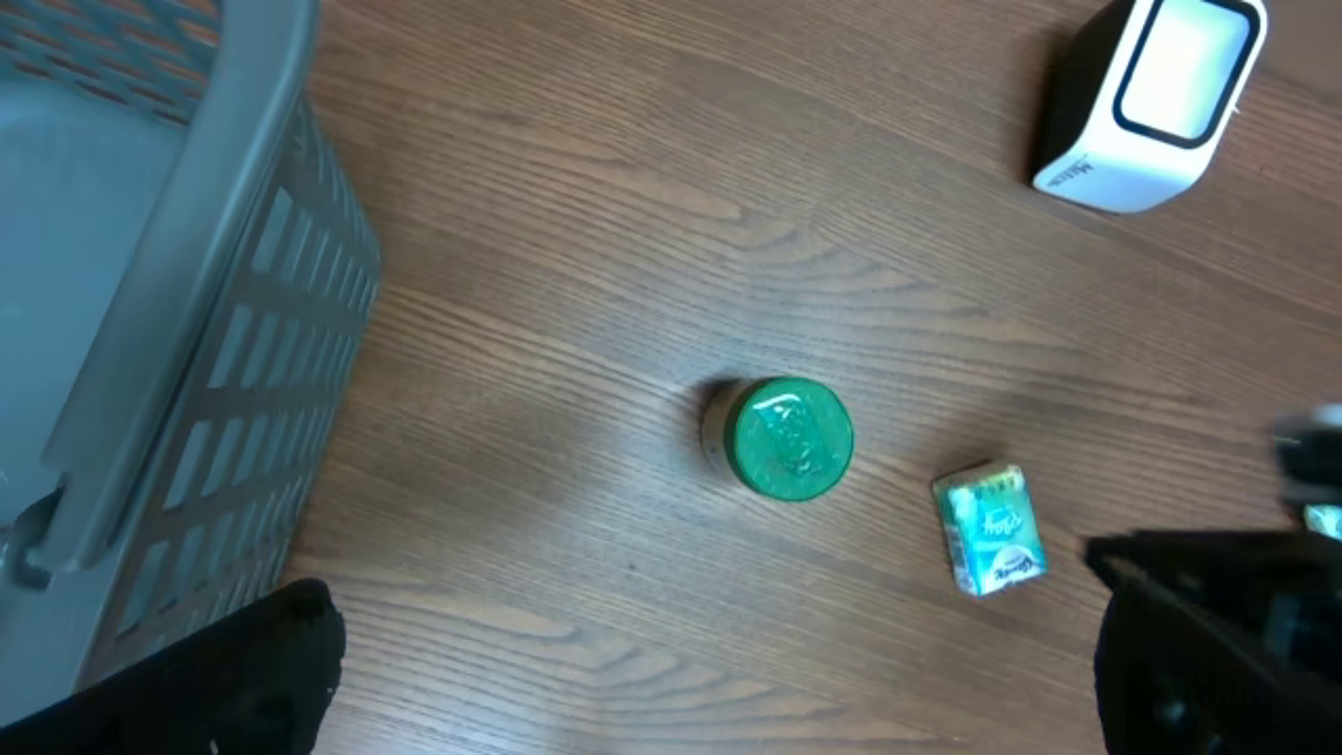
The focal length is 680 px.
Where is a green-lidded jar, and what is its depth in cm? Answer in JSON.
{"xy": [776, 420], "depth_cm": 35.0}
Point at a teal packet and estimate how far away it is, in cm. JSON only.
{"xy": [994, 544], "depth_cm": 43.0}
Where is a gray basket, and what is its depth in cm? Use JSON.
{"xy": [189, 244], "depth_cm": 14.8}
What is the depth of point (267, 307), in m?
0.214
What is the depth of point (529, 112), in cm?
42.2
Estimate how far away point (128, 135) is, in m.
0.365
